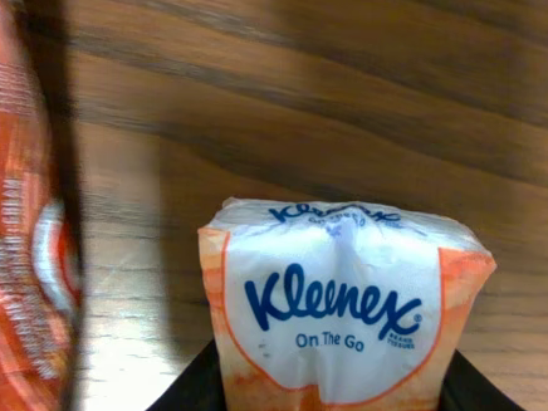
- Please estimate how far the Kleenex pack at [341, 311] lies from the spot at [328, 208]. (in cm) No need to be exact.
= 2
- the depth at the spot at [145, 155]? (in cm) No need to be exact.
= 9
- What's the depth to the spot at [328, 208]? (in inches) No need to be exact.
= 3
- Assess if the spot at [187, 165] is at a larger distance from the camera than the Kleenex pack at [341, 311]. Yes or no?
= yes
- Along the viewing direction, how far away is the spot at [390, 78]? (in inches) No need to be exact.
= 4
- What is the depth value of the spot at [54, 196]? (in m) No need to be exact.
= 0.09
